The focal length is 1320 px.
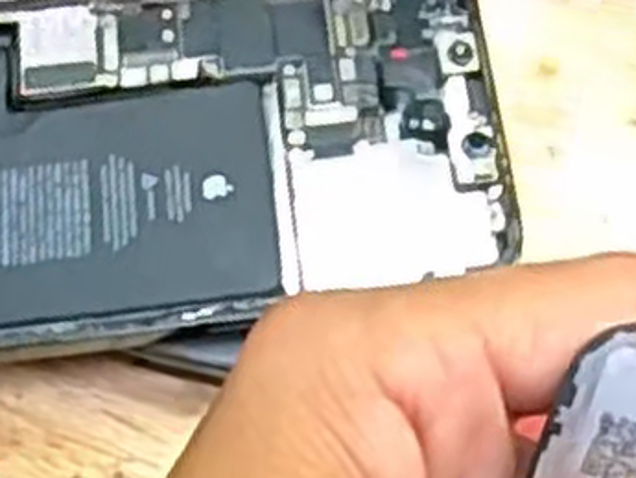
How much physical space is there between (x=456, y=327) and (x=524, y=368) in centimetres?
1.1

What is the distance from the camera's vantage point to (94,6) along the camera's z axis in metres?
0.278

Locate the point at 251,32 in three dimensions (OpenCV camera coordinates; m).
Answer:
(-0.014, -0.043, 0.273)

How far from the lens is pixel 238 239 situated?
256mm

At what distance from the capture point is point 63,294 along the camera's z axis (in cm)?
25.3

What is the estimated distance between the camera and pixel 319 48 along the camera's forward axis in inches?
10.67

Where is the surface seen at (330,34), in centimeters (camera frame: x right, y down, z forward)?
(0.3, -4.3, 27.3)

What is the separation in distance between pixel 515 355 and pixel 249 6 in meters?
0.130

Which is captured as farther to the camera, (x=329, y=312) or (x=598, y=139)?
(x=598, y=139)

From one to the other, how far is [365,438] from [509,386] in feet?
0.074

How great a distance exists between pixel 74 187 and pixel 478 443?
0.391 ft

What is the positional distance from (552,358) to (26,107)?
0.455ft

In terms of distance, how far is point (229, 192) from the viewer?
10.21 inches

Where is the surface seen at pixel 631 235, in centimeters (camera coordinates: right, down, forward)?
(6.6, -0.1, 27.8)

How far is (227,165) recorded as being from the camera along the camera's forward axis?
10.28 inches

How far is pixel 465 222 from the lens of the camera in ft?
0.836

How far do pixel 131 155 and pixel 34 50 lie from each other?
0.108 ft

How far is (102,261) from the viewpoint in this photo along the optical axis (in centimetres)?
25.5

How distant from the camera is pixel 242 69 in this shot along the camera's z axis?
27.0cm
